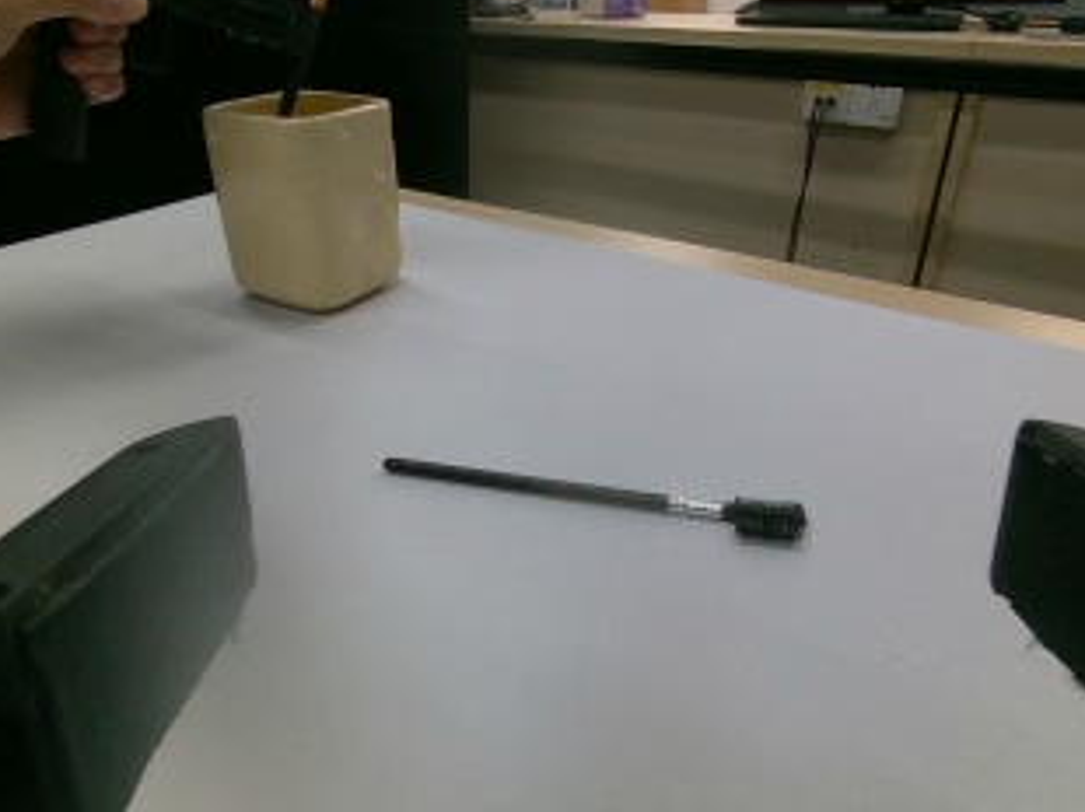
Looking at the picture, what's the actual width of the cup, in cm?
To grasp the cup, the gripper must open about 9.8 centimeters.

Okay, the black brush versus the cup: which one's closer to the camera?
The nearer to the camera, of the black brush and the cup, is the black brush.

